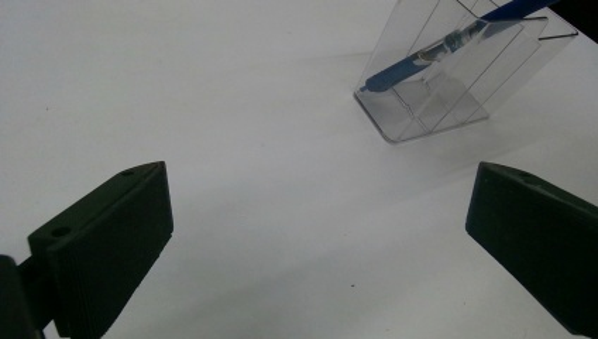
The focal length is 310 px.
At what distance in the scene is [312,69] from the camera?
264mm

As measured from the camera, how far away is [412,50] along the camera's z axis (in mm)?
195

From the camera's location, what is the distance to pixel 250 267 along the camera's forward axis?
0.529 feet

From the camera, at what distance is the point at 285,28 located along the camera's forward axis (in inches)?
11.40

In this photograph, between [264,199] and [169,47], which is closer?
[264,199]

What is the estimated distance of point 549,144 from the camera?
0.924 ft

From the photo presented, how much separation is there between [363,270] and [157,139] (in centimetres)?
14.8

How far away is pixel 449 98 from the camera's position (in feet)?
0.686

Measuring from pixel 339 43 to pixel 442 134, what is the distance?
13.0 centimetres

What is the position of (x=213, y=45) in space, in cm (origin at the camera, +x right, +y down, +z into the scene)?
(-7.1, -10.3, 25.3)

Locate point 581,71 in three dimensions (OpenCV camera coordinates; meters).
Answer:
(0.360, -0.125, 0.387)

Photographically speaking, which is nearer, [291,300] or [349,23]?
[291,300]

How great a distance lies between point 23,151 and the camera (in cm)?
16.9

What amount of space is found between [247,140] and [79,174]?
9.8cm

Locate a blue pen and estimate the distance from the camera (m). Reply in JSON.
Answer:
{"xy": [422, 61], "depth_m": 0.191}

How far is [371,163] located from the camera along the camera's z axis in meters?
0.220

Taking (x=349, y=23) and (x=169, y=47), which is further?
(x=349, y=23)

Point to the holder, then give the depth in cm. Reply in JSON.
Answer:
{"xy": [450, 85], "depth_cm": 19.4}

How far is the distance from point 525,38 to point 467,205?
11.1cm
